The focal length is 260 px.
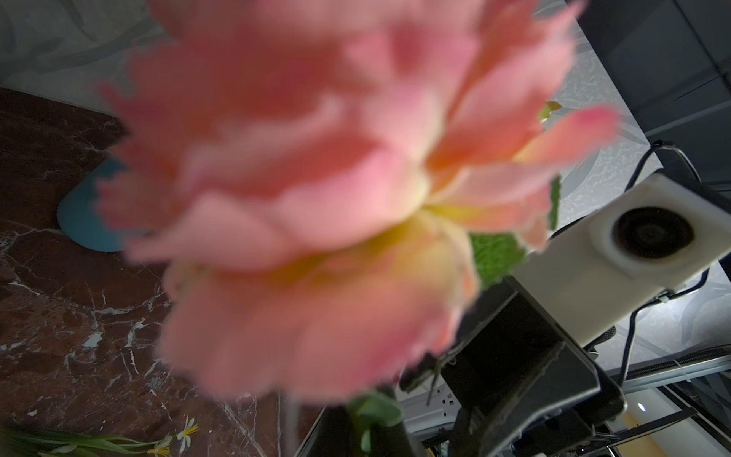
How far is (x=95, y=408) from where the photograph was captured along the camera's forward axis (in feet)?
1.019

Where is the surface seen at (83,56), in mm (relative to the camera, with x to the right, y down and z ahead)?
(-452, -256, 410)

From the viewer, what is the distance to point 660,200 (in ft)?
0.326

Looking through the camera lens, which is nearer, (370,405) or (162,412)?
(370,405)

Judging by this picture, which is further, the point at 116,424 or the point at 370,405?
the point at 116,424

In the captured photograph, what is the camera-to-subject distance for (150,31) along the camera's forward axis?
428 millimetres

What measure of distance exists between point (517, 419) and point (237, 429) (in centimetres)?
50.7

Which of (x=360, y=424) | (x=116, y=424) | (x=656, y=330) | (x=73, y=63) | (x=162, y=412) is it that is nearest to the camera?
(x=360, y=424)

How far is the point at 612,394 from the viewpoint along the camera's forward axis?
12.5 centimetres

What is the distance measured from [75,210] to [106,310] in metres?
0.133

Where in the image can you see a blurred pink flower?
(316,190)

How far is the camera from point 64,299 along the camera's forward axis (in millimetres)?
329

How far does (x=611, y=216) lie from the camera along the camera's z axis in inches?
4.38

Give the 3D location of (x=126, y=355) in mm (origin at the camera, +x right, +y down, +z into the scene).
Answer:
(-332, 168, 357)

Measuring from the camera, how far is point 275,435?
0.488 m

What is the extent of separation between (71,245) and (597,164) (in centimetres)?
108.2

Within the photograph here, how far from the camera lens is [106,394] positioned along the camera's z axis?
32.4cm
